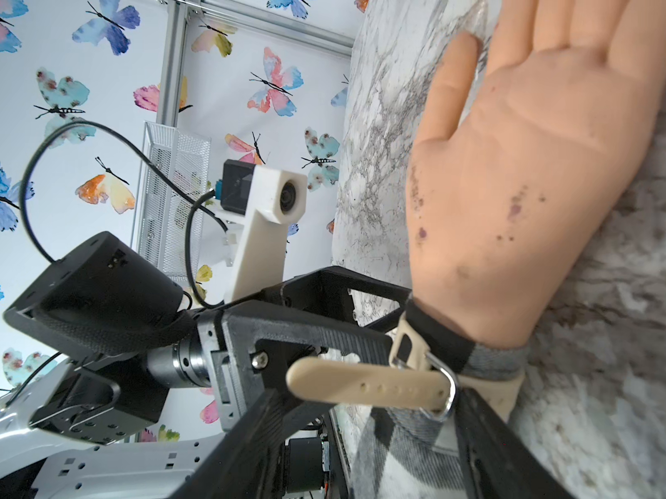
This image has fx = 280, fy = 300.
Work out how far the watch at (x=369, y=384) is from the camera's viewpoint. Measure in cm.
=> 8.2 centimetres
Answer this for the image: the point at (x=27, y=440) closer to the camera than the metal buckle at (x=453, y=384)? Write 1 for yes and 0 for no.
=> 0
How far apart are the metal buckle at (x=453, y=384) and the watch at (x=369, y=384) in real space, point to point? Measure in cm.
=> 2.9 centimetres
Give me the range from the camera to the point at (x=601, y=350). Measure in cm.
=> 8.3 centimetres
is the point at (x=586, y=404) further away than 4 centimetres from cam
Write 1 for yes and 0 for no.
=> 1
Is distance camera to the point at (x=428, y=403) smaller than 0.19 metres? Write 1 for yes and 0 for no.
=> 1
